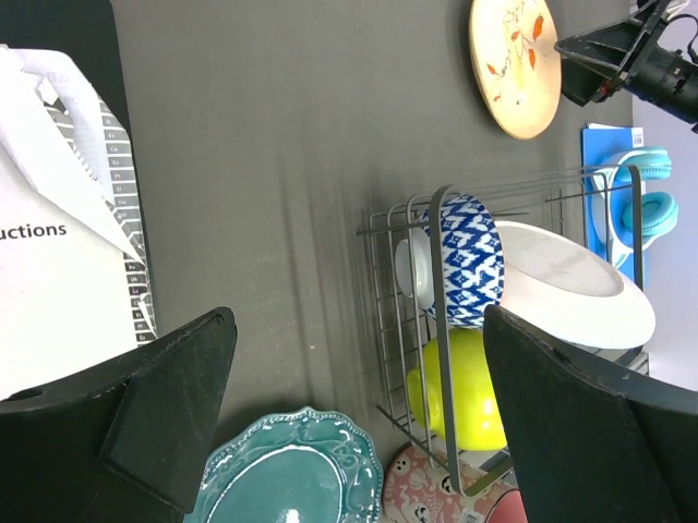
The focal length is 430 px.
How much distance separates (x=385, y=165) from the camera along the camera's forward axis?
0.420 m

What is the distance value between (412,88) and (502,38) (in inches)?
6.91

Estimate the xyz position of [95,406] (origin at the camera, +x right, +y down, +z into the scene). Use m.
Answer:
(-0.045, 0.025, 0.073)

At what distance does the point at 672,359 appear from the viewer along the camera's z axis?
0.872m

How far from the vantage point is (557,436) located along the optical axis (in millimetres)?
91

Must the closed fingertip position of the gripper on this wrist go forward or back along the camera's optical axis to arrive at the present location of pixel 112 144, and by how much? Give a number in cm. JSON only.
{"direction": "forward", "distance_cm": 9.6}

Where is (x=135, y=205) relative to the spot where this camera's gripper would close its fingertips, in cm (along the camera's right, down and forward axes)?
(-13.3, -5.4, 10.7)

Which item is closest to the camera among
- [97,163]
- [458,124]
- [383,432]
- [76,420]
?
[76,420]

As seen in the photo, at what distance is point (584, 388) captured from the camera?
0.080 meters

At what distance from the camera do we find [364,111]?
0.400 m

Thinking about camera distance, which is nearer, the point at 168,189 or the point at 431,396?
the point at 168,189

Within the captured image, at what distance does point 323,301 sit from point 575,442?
30.3 centimetres

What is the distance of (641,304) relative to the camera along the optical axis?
367 mm

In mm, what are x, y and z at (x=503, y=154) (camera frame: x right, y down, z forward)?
(191, -139, 546)

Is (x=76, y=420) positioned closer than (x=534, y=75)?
Yes

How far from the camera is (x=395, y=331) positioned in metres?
0.433

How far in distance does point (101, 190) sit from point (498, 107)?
1.436 feet

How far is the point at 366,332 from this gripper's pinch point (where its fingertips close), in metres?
0.267

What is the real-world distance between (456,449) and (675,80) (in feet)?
1.710

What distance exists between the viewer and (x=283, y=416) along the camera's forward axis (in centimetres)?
32.9

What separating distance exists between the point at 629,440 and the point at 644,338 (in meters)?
0.330

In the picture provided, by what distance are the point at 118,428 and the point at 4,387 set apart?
21.7 centimetres

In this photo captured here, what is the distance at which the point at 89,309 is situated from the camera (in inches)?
9.90

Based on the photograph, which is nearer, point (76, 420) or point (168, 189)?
point (76, 420)

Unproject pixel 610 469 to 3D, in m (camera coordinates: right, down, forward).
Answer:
(0.044, 0.035, 0.072)

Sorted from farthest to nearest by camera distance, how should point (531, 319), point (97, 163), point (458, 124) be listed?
point (458, 124) → point (531, 319) → point (97, 163)

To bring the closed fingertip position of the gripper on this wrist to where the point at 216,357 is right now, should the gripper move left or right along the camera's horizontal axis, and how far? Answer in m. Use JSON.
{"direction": "left", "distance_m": 0.044}
